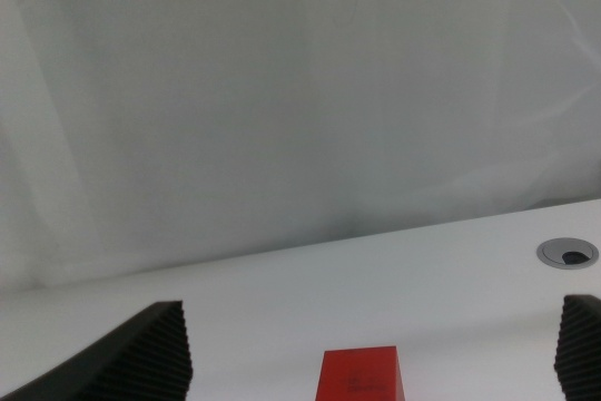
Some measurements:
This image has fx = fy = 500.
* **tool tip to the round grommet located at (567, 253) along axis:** 36 centimetres
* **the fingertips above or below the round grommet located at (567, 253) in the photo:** below
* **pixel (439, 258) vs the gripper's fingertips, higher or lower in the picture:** higher
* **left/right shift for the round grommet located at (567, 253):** 20 centimetres to the right
